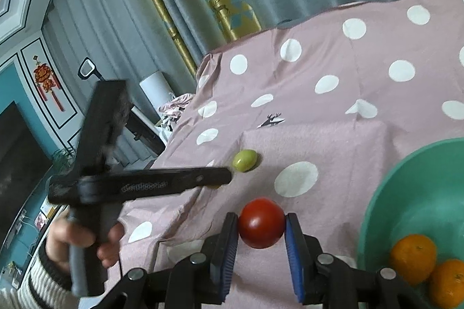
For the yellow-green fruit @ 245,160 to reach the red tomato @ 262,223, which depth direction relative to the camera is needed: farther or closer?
closer
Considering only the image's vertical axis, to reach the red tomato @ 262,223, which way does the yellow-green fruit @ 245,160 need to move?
down
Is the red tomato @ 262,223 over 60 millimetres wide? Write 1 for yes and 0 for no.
0
